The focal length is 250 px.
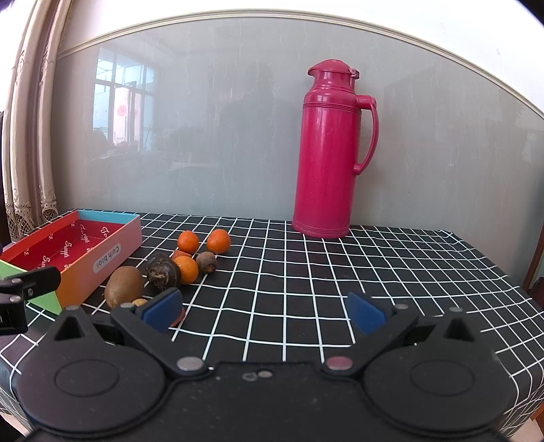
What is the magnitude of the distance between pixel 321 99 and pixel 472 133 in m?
0.522

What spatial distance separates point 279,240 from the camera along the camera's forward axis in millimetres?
509

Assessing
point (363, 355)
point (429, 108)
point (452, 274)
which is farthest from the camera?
point (429, 108)

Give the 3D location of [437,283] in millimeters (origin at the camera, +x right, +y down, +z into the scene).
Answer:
(300, 92, 360)

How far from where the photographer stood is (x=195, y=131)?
23.03 inches

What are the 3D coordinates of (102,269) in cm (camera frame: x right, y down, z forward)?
(-23.9, 5.6, 31.0)

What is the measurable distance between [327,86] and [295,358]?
0.489 metres

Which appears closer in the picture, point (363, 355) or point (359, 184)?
point (363, 355)

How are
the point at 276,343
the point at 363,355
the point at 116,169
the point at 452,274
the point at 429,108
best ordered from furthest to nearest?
the point at 116,169 > the point at 429,108 > the point at 452,274 > the point at 276,343 > the point at 363,355

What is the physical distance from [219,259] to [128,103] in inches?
20.56

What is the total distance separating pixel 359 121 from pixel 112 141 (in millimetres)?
648

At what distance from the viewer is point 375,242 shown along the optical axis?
522mm

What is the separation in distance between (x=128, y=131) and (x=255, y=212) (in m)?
0.427

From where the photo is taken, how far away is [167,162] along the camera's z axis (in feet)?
2.013

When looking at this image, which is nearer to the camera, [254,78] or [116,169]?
[254,78]

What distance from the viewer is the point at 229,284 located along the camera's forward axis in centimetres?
35.0

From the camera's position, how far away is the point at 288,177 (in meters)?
0.616

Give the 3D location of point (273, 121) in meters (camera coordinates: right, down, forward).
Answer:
(0.020, -0.265, 0.571)

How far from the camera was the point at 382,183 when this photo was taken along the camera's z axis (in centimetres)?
60.7

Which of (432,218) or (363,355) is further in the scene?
(432,218)

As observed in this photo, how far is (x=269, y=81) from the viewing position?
538mm

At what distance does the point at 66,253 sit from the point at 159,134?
38.5 cm

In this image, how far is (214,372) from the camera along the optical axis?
0.175 feet
